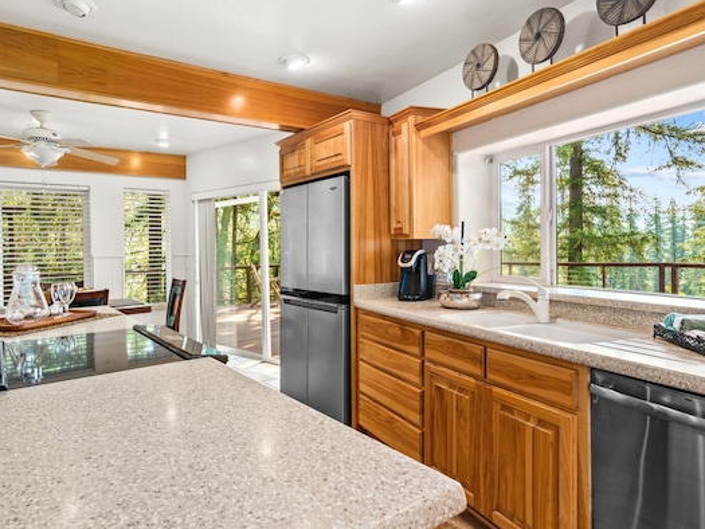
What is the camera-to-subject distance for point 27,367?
1.29 metres

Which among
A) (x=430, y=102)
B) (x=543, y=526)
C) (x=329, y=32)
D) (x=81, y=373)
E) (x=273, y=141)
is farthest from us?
(x=273, y=141)

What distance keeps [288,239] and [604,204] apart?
2425 millimetres

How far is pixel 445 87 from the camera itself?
3.11 m

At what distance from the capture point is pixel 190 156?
601 centimetres

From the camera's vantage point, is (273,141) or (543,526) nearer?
(543,526)

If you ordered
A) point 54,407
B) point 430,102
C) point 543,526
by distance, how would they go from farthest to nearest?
1. point 430,102
2. point 543,526
3. point 54,407

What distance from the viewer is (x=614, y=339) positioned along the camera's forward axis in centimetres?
186

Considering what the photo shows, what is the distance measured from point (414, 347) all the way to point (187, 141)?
4018mm

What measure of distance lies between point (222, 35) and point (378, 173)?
4.09 ft

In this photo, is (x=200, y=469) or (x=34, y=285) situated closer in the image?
(x=200, y=469)

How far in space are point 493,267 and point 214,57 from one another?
87.4 inches

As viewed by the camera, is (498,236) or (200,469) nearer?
(200,469)

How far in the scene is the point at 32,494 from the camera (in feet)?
2.07

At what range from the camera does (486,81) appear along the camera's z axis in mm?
2555

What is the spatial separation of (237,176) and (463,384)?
13.1 feet

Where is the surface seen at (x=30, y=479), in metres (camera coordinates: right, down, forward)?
(-0.46, 0.31, 0.67)

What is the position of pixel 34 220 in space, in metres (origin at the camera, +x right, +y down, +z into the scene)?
(-3.50, -0.48, 5.13)

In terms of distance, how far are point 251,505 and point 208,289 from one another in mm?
5475

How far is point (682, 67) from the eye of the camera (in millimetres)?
1735

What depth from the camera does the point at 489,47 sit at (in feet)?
8.28

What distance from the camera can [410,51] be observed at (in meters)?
2.81

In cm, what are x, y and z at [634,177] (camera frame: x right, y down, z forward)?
(185, -57, 296)
